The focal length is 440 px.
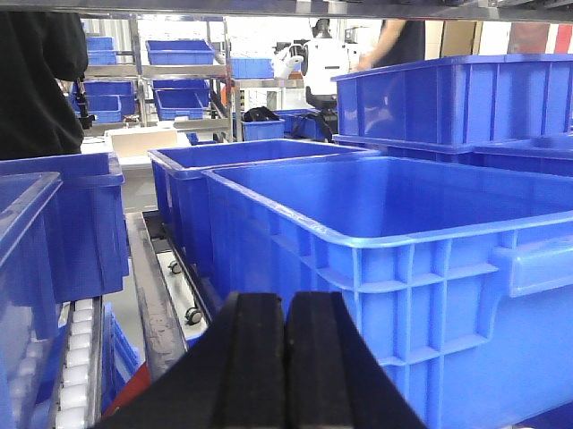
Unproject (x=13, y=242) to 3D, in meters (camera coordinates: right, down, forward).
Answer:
(-0.195, 0.036, 0.331)

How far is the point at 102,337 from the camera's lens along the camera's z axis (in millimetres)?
550

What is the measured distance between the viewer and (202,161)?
993 mm

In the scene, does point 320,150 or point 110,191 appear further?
point 320,150

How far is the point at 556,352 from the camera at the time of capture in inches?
12.93

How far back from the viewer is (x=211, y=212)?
0.576 m

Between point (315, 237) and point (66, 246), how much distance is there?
17.17 inches

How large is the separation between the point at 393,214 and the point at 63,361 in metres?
0.505

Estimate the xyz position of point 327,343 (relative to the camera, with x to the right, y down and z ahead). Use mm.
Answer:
(10, 30, 89)

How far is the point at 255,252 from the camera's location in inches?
16.53

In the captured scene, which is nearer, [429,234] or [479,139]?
[429,234]

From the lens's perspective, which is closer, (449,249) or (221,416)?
(221,416)

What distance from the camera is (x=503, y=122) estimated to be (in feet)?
2.575

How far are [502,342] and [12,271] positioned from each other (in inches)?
14.88

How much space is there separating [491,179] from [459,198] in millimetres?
57

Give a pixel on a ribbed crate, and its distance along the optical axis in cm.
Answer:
(421,269), 26.5 cm

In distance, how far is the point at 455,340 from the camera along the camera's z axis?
28.8 centimetres

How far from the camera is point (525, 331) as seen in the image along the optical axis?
1.022 feet
